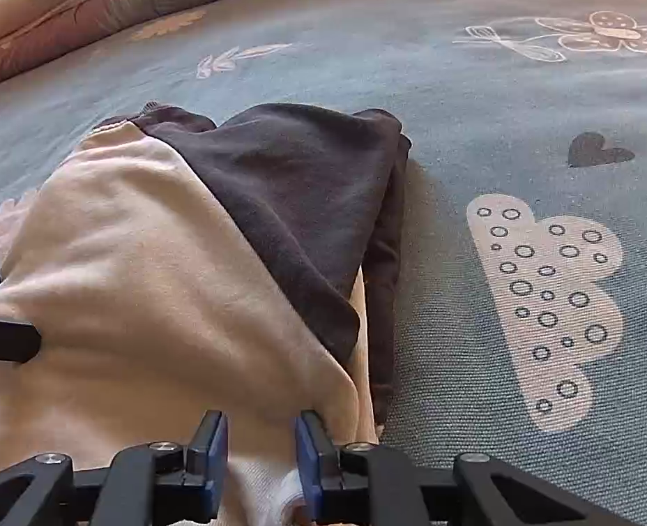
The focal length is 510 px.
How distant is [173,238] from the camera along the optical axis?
0.735ft

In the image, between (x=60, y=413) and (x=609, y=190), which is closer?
(x=60, y=413)

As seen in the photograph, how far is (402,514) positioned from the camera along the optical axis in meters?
0.071

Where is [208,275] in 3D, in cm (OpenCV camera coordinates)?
(-4.6, 0.5, 20.6)

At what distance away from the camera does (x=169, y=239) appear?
225 mm

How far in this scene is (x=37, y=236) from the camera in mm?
264

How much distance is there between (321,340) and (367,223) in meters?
0.077

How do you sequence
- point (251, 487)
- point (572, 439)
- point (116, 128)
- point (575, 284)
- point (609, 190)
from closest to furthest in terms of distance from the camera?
point (251, 487) < point (572, 439) < point (575, 284) < point (609, 190) < point (116, 128)

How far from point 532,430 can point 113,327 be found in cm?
16.5

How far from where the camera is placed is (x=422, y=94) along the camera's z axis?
369mm

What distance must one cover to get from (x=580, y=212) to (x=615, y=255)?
0.111 ft

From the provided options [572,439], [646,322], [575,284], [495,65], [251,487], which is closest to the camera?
[251,487]

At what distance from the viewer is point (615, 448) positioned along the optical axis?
151 mm

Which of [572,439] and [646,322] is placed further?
[646,322]

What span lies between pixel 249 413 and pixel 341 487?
78 mm

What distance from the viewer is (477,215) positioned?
25.6 centimetres

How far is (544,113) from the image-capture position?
0.313 m

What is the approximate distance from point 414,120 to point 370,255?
0.489 feet

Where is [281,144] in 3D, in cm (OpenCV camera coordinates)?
(-2.2, -6.4, 27.6)

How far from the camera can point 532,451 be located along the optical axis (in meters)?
0.160

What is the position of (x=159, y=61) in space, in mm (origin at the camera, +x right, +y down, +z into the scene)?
(-219, -284, 658)

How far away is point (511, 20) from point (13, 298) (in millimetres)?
508

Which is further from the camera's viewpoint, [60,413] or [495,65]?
[495,65]
